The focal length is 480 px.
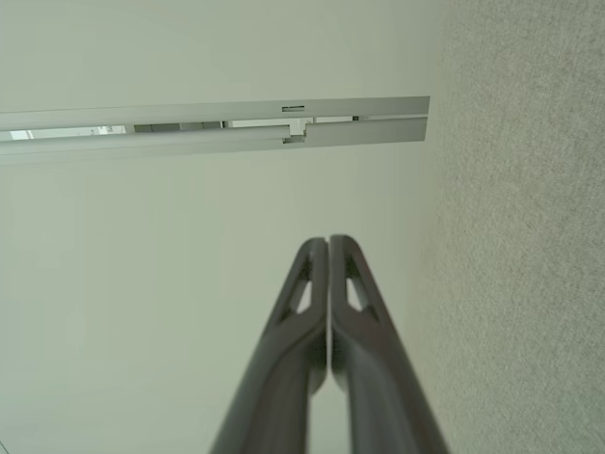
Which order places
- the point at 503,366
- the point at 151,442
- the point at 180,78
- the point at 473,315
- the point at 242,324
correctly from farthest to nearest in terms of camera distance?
the point at 151,442, the point at 242,324, the point at 180,78, the point at 473,315, the point at 503,366

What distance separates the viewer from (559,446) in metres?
0.234

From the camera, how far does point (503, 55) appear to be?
10.62 inches

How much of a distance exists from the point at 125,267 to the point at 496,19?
2.623ft

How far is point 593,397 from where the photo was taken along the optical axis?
20.4 centimetres

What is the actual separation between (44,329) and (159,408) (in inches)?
12.85

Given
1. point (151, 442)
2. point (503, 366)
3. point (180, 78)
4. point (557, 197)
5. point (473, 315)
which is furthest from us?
point (151, 442)

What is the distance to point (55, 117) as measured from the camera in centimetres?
74.0

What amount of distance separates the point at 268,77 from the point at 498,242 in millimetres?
522

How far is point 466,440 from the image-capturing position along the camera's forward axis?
1.175ft

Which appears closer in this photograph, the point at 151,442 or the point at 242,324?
the point at 242,324

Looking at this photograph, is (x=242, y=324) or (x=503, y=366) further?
(x=242, y=324)

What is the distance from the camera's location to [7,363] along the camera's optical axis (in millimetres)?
1025

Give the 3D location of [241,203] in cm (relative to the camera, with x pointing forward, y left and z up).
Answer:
(83.9, 11.0, 4.1)

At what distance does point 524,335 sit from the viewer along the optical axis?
0.260m

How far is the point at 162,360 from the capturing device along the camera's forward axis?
41.31 inches

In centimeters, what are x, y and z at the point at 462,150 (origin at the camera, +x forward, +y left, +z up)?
(33.8, -11.4, 5.5)

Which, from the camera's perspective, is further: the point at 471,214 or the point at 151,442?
the point at 151,442

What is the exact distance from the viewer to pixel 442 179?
0.386 m

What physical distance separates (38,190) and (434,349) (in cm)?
70.3

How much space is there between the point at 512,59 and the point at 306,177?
56.9 cm

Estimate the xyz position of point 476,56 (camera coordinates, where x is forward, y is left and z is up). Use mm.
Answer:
(309, -114, 113)

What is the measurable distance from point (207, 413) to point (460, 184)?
0.997 metres
